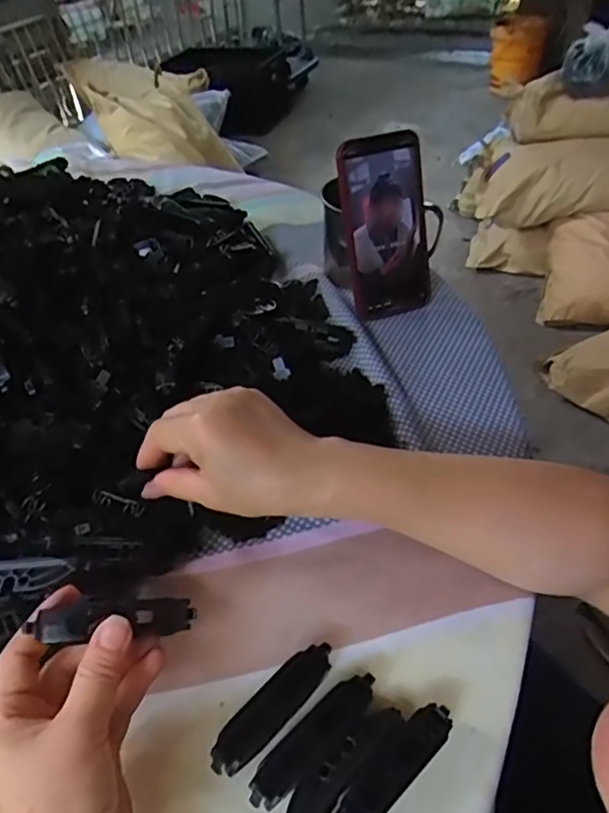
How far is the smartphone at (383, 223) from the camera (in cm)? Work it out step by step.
Edge pixels: (381, 134), (405, 312)
True span across the view ≈ 16.1 cm
Span in pixels = √((405 - 381)² + (312 - 134)²) = 180 px
Focal length ≈ 620 px
Distance from the camera = focal length · true span / span in pixels = 620 · 16.1 / 180 = 55.5 cm
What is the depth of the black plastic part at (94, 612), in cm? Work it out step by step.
Edge pixels: (23, 626), (195, 608)
True span across the view ≈ 8.7 cm
Span in pixels = √((195 - 23)² + (626 - 608)²) = 173 px
Distance from the camera = focal length · true span / span in pixels = 620 · 8.7 / 173 = 31.2 cm
